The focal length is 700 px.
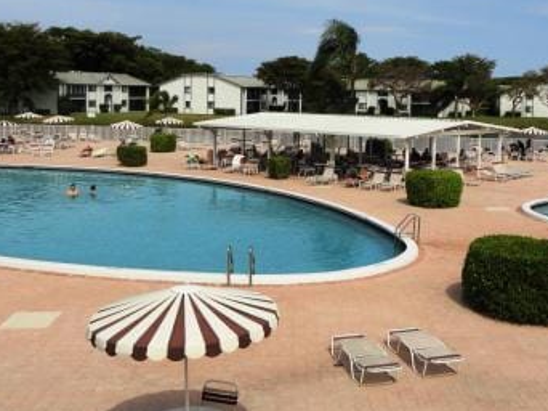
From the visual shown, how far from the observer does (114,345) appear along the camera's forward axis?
6.43 metres

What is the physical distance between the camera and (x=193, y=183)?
3011 cm

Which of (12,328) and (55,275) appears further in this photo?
(55,275)

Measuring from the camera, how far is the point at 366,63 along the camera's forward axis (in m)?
72.2

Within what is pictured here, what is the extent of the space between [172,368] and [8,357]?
2233mm

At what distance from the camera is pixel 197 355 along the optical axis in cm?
633

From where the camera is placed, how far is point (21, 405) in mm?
8570

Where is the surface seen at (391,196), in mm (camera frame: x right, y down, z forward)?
(4201, -314, 24868)

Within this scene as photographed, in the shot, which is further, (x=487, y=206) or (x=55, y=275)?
(x=487, y=206)

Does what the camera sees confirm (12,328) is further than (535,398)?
Yes

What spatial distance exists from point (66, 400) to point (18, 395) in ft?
2.02

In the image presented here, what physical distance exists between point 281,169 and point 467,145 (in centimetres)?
1546

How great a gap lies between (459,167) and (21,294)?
74.5 feet

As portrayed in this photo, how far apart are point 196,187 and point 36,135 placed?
75.8 ft

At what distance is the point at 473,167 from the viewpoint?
104 ft

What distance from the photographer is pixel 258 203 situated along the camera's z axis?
84.7 feet

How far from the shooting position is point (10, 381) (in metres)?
9.27

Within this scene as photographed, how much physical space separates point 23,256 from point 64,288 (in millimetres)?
5236

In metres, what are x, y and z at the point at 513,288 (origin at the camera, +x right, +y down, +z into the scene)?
(3.83, 1.32, 11.13)

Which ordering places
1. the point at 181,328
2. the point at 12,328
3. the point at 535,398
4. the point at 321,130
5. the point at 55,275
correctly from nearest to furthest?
1. the point at 181,328
2. the point at 535,398
3. the point at 12,328
4. the point at 55,275
5. the point at 321,130

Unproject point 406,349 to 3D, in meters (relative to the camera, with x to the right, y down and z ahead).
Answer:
(1.88, 2.01, 10.05)

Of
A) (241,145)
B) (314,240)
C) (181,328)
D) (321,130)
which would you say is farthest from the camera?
(241,145)

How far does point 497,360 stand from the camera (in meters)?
9.74
